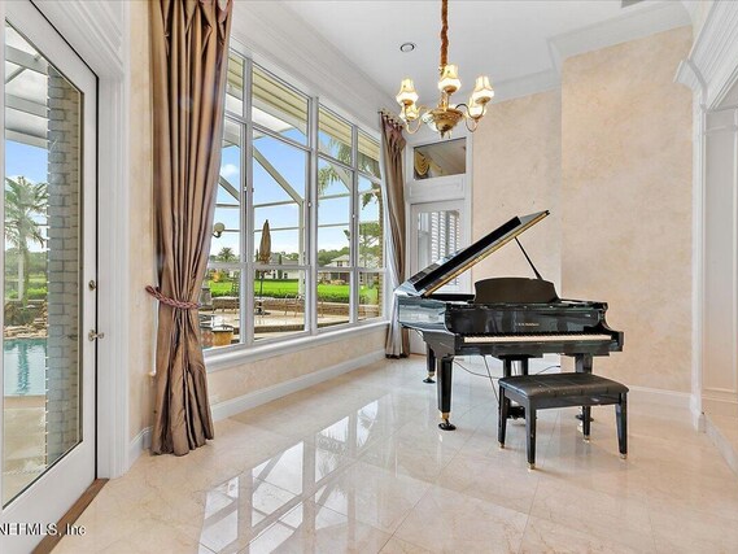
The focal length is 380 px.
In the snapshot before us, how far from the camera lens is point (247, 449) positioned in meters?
2.54

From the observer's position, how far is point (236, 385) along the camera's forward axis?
320 cm

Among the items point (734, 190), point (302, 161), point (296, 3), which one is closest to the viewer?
point (734, 190)

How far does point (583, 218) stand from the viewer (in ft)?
12.7

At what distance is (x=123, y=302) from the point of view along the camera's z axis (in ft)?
6.95

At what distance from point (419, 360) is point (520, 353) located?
273 centimetres

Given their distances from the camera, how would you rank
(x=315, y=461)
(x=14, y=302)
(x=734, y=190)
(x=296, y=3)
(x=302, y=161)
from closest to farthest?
(x=14, y=302)
(x=315, y=461)
(x=734, y=190)
(x=296, y=3)
(x=302, y=161)

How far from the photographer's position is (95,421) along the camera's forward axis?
2091 millimetres

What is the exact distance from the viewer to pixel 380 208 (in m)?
5.63

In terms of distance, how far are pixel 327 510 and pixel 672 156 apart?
401 centimetres

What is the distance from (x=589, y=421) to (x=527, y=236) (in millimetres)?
2580

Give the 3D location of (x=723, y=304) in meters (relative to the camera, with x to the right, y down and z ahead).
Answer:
(2.72, 0.21, 3.01)

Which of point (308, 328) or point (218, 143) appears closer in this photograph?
point (218, 143)

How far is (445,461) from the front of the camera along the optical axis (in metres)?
2.43

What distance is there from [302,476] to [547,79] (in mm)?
5034

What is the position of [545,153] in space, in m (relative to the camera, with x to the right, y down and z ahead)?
(2.13, -1.49, 4.70)

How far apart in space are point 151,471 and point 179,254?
131cm

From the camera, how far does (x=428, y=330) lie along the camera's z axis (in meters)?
2.95

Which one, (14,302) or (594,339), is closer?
(14,302)

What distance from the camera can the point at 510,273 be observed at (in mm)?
4901

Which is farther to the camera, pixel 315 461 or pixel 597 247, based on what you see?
pixel 597 247

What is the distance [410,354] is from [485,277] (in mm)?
1619

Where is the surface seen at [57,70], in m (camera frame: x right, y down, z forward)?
(-1.47, -0.97, 1.76)
